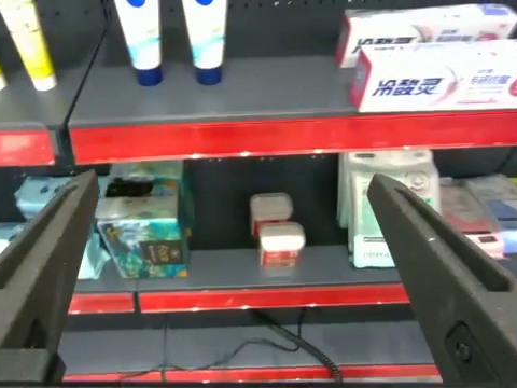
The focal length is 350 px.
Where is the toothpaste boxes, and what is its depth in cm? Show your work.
Position in the image: (448, 74)
Edge pixels: (451, 42), (453, 110)
Span in the image = sqrt((453 - 451)^2 + (110 - 42)^2) = 68 px
Physical span: about 7.1 cm
Distance = focal length * physical span / span in the image = 350 * 7.1 / 68 = 36.5 cm
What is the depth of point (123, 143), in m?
0.396
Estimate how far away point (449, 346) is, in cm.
8.5
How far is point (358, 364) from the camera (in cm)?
92.4
